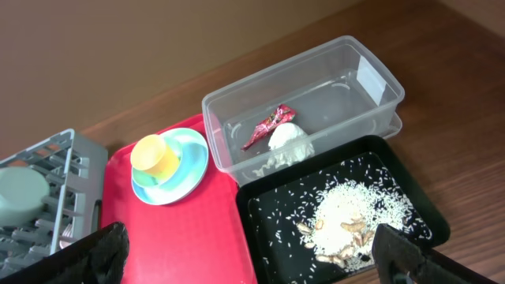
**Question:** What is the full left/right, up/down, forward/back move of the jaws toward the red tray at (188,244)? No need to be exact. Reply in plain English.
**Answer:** The end effector reaches the red tray at (188,244) with its fingertips after moving 11 cm left, 29 cm down and 27 cm forward.

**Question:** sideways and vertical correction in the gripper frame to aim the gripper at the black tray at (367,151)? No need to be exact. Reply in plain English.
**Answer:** The alignment correction needed for the black tray at (367,151) in the gripper's own frame is 20 cm right and 13 cm down.

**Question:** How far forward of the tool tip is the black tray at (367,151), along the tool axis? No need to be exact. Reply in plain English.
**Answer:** The forward distance from the fingertips along the approach axis to the black tray at (367,151) is 33 cm.

